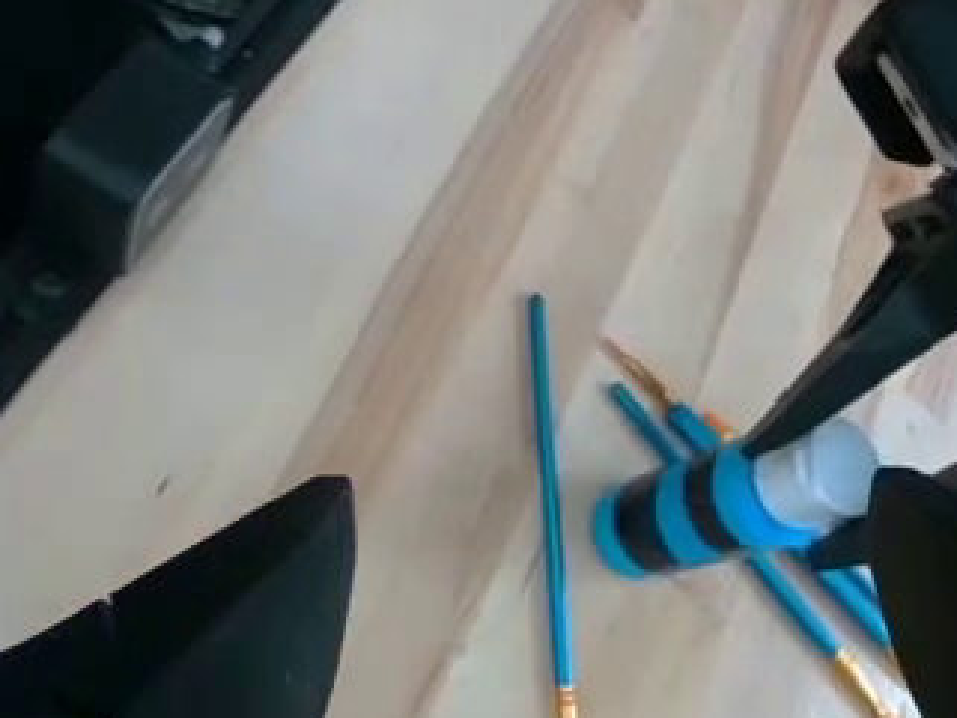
> how far is the bottle near (684, 516) in front of gripper along the direction its pointing
About 152 millimeters.
> Does the bottle near (684, 516) appear on the right-hand side relative to the gripper? (Y/N)
Y
